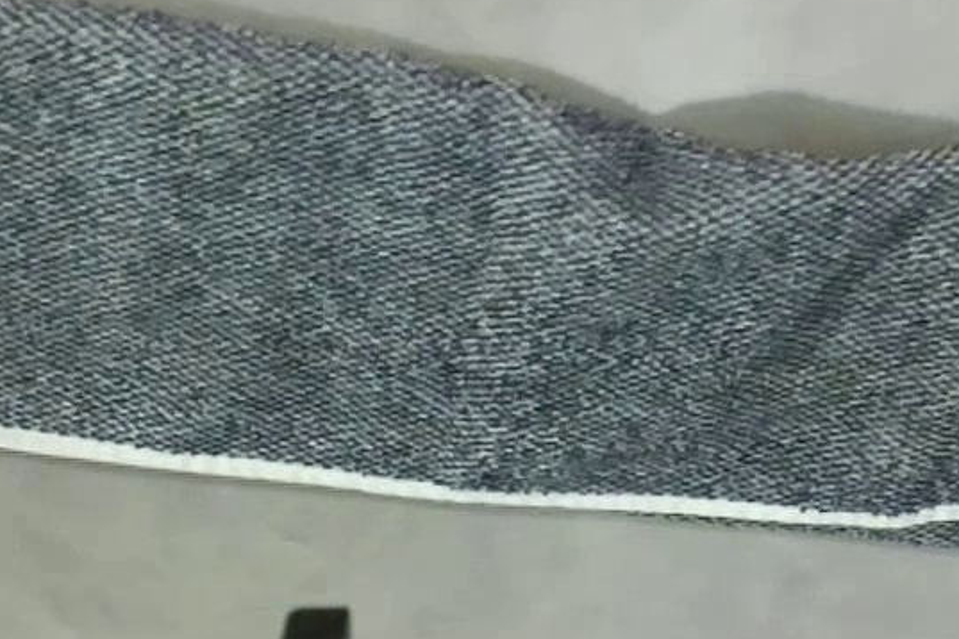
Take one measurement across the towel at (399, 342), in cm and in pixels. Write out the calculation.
Real span ≈ 15.1 cm
Endpoints: (374, 491), (446, 67)
Apparent span = sqrt((446 - 374)^2 + (491 - 67)^2) = 430 px
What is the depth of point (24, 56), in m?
0.393
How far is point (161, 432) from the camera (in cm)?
46.1
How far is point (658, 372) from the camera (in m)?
0.440
